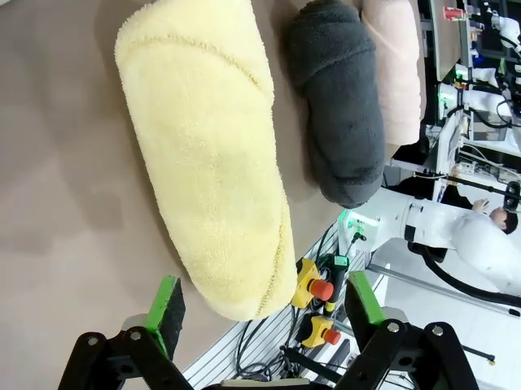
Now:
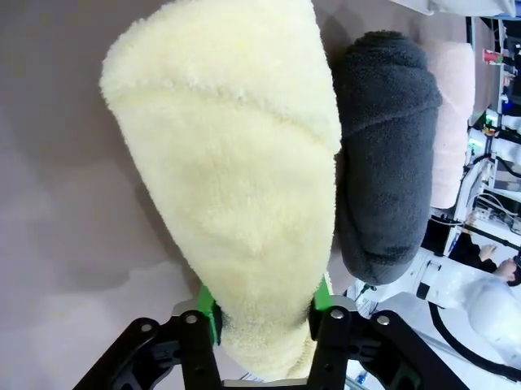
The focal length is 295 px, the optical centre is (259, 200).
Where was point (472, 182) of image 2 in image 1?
[450, 135]
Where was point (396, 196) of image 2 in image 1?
[350, 123]
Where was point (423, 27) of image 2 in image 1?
out of view
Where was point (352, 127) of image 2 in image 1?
[307, 74]
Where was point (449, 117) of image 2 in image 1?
[397, 63]
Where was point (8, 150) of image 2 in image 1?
[57, 109]
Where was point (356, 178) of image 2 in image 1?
[317, 115]
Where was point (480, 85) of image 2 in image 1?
[445, 42]
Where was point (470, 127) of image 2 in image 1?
[439, 82]
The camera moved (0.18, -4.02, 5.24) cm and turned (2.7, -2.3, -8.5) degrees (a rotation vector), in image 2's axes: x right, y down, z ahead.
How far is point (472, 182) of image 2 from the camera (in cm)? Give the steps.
Match in image 1: (450, 135)
Lens distortion: too large to triangulate
Depth ≈ 163.0 cm
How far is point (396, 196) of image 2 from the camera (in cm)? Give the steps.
Match in image 1: (350, 123)
Lens distortion: too large to triangulate
Depth ≈ 19.5 cm
